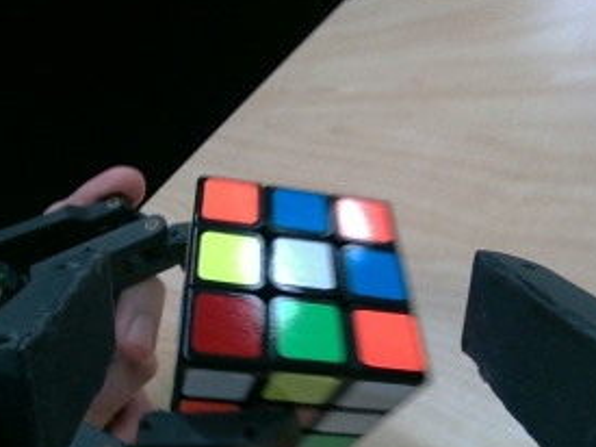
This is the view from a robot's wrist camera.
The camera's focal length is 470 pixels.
Width-wise, the cube at <300, 341> comes in at 0.058 m.
Seen from the camera, the cube at <300, 341> lies at a depth of 0.112 m.
